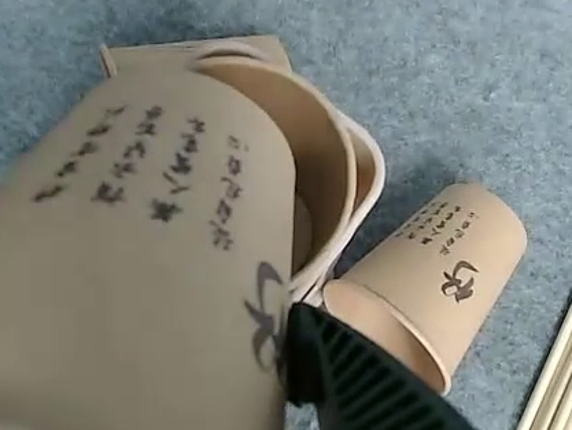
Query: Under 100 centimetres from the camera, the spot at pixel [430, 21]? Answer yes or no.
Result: yes
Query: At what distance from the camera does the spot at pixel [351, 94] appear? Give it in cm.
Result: It's about 38.0 centimetres away.
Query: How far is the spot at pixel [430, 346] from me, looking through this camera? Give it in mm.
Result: Its depth is about 261 millimetres.
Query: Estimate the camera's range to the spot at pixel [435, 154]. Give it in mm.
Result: Roughly 369 millimetres from the viewpoint.
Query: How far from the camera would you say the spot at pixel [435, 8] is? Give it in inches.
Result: Somewhere near 15.8 inches.
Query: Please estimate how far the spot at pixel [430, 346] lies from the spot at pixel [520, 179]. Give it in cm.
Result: Around 15.3 centimetres, point to point.
